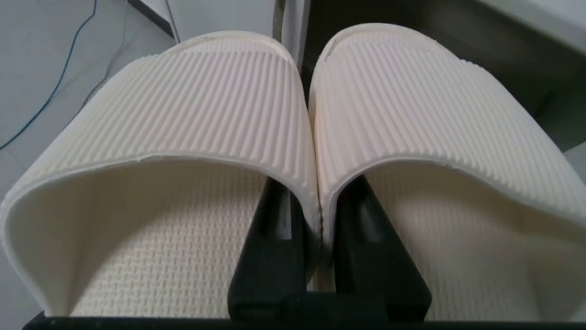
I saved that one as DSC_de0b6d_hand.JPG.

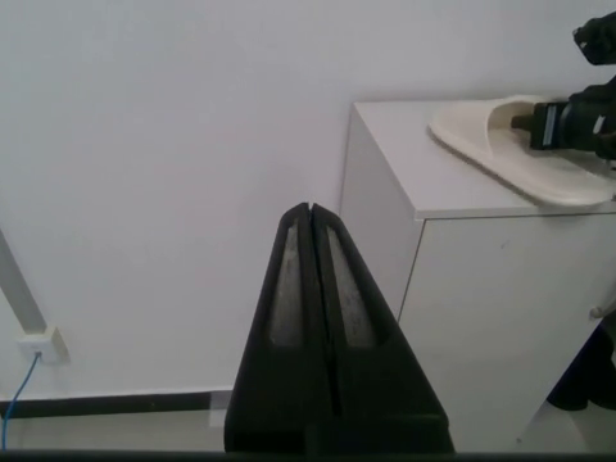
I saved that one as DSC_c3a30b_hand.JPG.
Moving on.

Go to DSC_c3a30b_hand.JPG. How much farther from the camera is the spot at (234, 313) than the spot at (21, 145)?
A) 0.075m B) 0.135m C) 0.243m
C) 0.243m
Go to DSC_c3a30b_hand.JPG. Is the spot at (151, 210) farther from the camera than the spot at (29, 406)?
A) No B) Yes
A) No
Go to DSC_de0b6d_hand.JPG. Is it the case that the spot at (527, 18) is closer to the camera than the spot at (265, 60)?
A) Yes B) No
B) No
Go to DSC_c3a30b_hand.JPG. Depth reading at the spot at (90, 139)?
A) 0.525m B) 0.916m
A) 0.525m
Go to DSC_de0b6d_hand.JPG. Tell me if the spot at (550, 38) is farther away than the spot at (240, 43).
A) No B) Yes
B) Yes
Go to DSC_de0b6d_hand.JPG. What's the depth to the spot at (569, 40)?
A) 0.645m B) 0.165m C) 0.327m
C) 0.327m
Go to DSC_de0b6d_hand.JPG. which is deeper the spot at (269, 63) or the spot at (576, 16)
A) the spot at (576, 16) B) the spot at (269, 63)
A) the spot at (576, 16)
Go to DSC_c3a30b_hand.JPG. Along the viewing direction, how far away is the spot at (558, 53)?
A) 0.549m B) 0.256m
A) 0.549m
